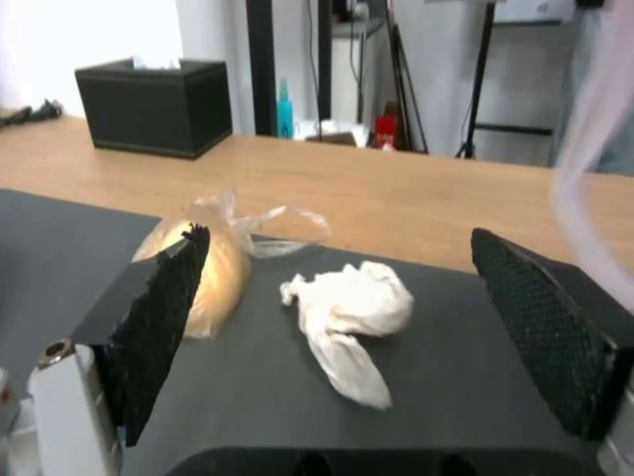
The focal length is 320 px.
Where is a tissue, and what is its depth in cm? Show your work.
Location: (350, 311)
Edge pixels: (314, 357), (413, 299)
Apparent size = sqrt((413 - 314)^2 + (357 - 299)^2) = 115 px
Physical size ≈ 7.2 cm
Depth = focal length * physical size / apparent size = 320 * 7.2 / 115 = 20.0 cm
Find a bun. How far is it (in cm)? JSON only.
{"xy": [218, 271], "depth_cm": 23.5}
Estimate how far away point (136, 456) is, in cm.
17.5
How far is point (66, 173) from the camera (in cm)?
46.1
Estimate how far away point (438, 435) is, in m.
0.18
